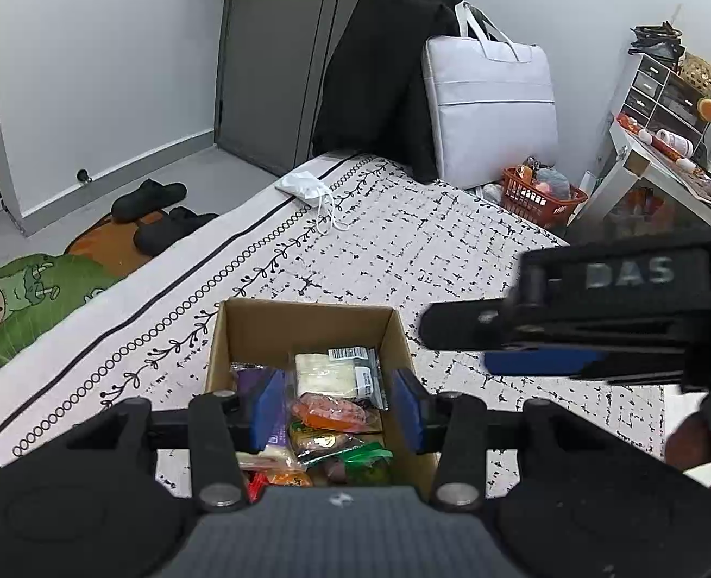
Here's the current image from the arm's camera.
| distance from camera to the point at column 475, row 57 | 64 centimeters |
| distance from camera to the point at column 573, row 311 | 8 centimeters |
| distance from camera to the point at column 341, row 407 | 31 centimeters |
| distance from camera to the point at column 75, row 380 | 32 centimeters |
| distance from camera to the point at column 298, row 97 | 130 centimeters |
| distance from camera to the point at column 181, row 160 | 148 centimeters |
